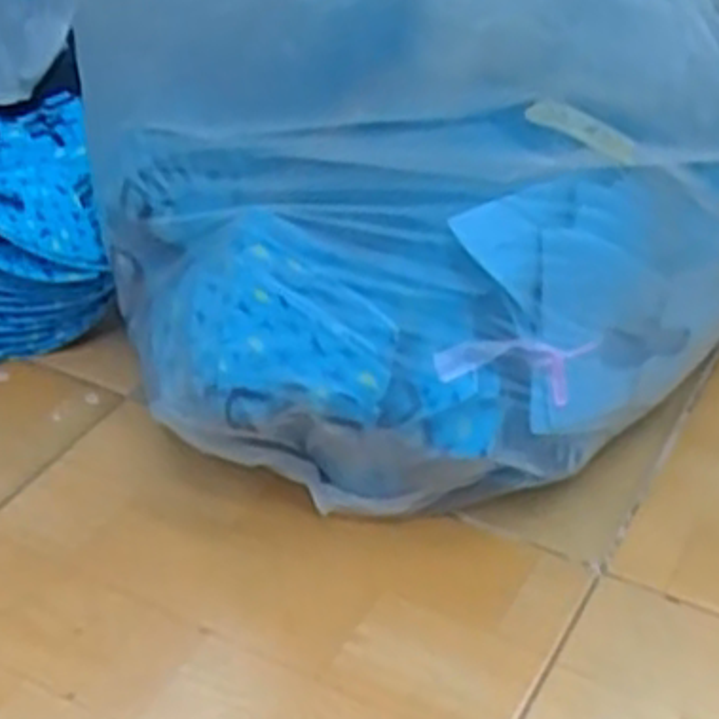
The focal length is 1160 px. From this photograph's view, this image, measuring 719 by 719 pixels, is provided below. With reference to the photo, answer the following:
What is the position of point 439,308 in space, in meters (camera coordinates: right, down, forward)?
(0.050, -0.032, 0.716)

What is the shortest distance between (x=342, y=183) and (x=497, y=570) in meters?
0.271

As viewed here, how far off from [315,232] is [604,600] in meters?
0.298

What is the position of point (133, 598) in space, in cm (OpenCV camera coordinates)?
(-14.4, 15.3, 76.0)

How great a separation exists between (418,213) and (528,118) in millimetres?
89

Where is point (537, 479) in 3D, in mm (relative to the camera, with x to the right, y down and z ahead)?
(119, 80, 771)

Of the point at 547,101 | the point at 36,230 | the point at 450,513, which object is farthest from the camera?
the point at 36,230

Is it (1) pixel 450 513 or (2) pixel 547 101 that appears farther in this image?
(1) pixel 450 513

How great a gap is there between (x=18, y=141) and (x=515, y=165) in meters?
0.559

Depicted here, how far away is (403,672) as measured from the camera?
70.4 cm

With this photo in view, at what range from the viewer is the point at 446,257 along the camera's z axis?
27.73 inches

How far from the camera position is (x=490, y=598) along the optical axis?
0.742 meters

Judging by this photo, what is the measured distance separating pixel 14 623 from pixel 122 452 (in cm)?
15.9

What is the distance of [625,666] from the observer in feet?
2.286

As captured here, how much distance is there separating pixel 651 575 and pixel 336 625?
0.206 m

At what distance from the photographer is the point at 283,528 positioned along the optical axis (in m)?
0.798

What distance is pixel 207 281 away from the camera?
0.750 meters

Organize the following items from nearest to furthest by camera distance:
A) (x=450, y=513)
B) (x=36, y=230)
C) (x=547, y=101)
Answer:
(x=547, y=101), (x=450, y=513), (x=36, y=230)

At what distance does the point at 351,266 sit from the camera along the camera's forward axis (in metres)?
0.729

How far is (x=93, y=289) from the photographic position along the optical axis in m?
0.946

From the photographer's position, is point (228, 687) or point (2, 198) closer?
point (228, 687)

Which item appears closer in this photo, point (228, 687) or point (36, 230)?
point (228, 687)

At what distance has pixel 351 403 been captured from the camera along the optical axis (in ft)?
2.366
